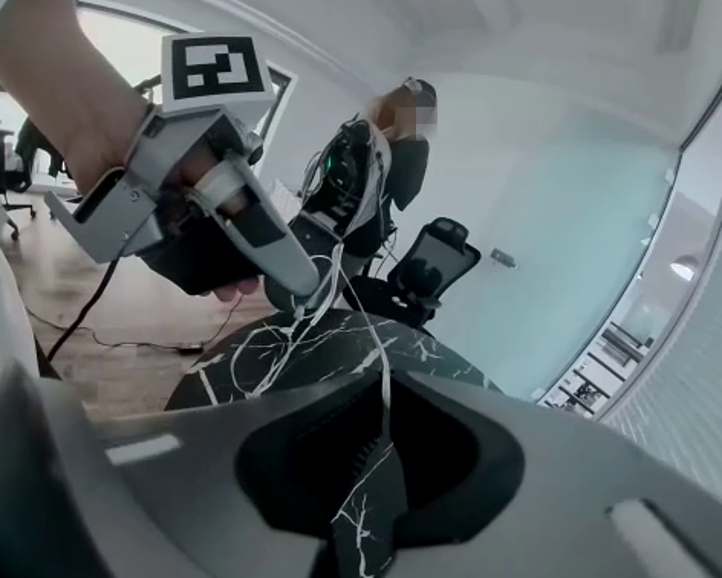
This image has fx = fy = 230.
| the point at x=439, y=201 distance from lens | 1.90 m. |
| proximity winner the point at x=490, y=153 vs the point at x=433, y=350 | The point at x=433, y=350. |
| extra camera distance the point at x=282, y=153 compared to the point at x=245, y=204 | 2.33 m. |
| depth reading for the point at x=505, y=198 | 1.48 m. |
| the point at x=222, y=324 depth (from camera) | 1.32 m. |
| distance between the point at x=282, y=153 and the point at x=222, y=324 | 2.16 m. |
